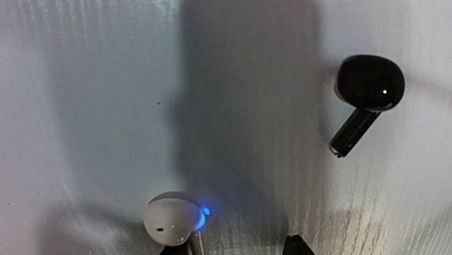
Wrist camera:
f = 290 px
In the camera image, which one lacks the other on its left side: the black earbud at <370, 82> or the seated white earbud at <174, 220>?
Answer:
the seated white earbud
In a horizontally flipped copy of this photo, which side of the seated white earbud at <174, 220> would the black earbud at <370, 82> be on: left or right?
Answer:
left
